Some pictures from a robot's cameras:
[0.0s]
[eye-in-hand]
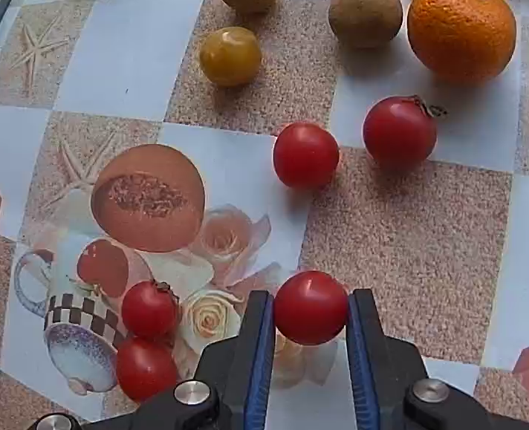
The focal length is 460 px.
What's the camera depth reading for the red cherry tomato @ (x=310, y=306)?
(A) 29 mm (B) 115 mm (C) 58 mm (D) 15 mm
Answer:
(B)
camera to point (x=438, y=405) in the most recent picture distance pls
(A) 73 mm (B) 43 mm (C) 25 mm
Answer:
(A)
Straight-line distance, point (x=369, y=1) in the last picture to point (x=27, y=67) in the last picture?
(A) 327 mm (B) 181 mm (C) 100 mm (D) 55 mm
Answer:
(B)
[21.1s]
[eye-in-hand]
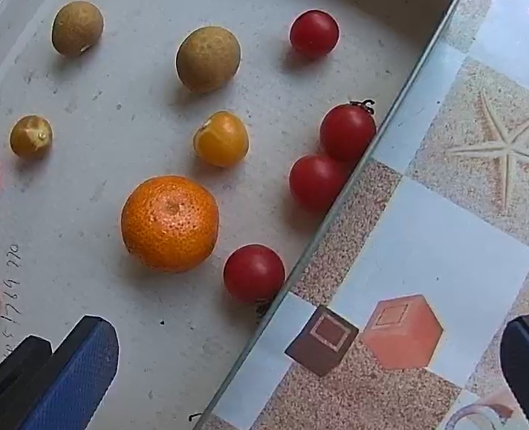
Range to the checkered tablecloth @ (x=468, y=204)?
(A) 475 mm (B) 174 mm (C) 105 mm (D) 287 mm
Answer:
(B)
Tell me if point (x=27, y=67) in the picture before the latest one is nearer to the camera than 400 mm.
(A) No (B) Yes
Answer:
(B)
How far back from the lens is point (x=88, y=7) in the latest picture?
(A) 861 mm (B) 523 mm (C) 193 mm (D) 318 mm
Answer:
(C)
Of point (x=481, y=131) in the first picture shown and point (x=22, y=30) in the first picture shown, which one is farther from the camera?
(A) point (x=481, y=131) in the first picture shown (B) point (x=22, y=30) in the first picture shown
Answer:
(B)
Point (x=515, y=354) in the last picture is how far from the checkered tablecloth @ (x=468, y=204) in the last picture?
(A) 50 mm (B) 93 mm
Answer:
(B)
